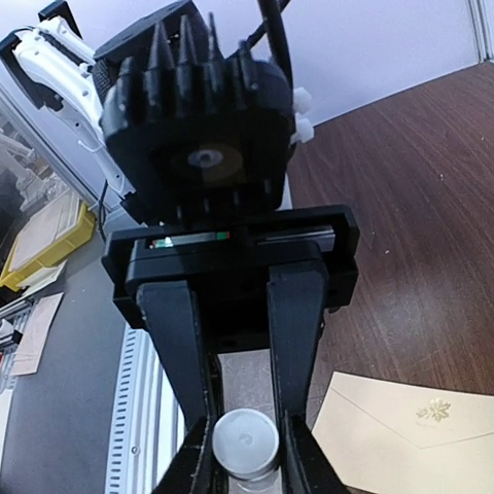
<question>If the camera's view of one object were obstructed by the other after lining them up, which would be getting obstructed, the white cap at pixel [245, 436] or the gold maple-leaf seal at pixel [435, 412]?</question>
<answer>The gold maple-leaf seal.</answer>
<question>Panning a tight window horizontally from the white cap at pixel [245, 436] toward the gold maple-leaf seal at pixel [435, 412]: is that a pan to the right or left?</question>
<answer>Right.</answer>
<question>If the white cap at pixel [245, 436] started tipping sideways toward the gold maple-leaf seal at pixel [435, 412], which side of the white cap at pixel [245, 436], right or left as the camera sees it, would need a brace?</question>
<answer>Right.</answer>
<question>If a portrait-mode effect kept the foreground crisp and blurred the background, which of the white cap at pixel [245, 436] or the gold maple-leaf seal at pixel [435, 412] would end up blurrier?</question>
<answer>The gold maple-leaf seal.</answer>
